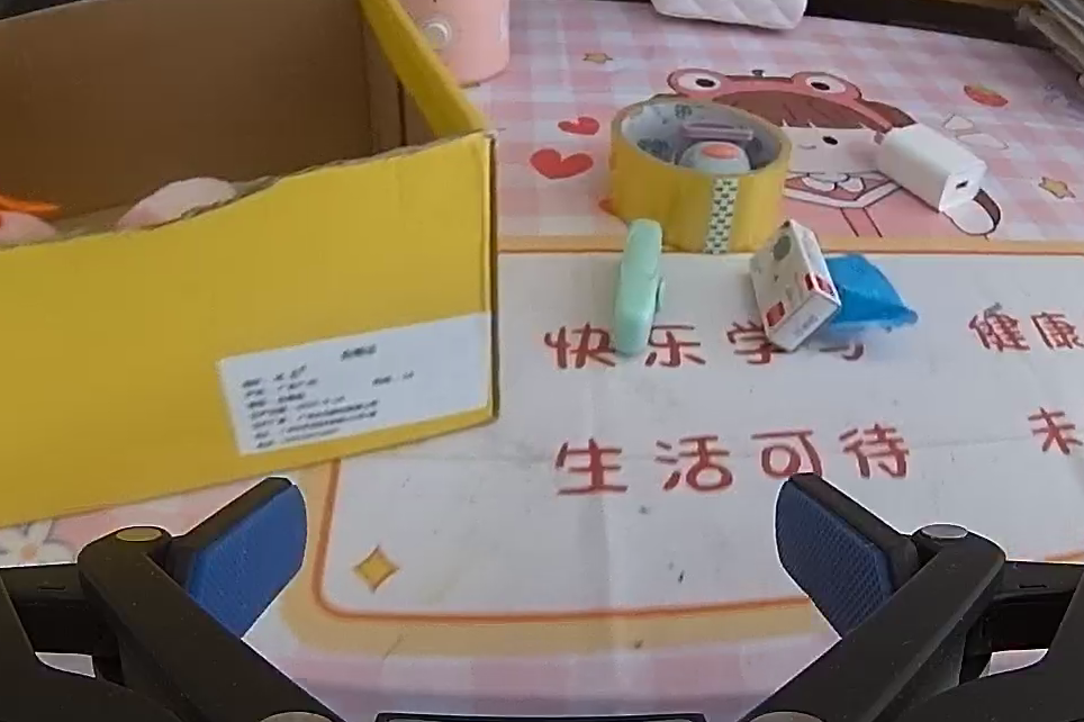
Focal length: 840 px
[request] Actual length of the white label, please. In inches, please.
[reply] 3.5 inches
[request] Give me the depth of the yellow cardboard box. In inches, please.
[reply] 9.0 inches
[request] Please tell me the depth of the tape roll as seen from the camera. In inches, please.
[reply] 14.6 inches
